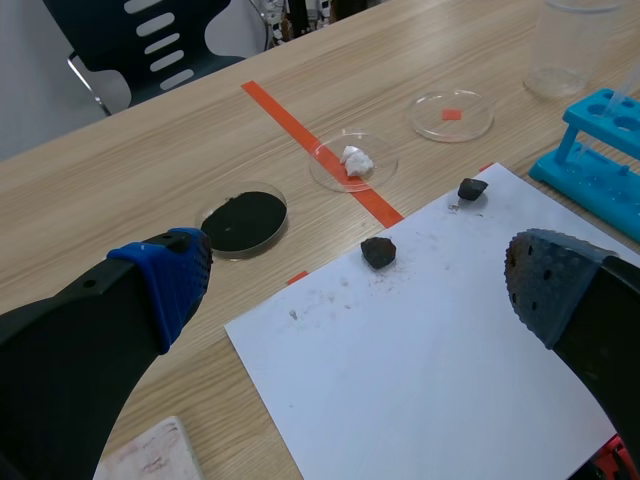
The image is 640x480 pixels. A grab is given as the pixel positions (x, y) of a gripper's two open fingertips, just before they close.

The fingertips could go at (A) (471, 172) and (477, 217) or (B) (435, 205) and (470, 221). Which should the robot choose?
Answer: A

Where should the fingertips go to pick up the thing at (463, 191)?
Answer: [[455, 185], [489, 202]]

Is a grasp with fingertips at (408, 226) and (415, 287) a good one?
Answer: No

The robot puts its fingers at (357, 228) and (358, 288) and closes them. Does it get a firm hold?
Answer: No

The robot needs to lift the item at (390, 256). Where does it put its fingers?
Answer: [[335, 256], [422, 255]]

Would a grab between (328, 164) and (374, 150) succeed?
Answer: Yes

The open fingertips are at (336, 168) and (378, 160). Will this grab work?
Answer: Yes

